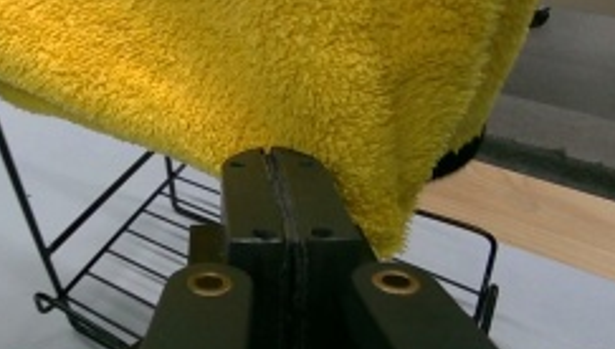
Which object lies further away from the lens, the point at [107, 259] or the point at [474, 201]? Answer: the point at [474, 201]
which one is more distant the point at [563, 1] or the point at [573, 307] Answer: the point at [563, 1]
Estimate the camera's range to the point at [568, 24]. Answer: 192.1 centimeters
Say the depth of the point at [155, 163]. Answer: 40.6 centimeters
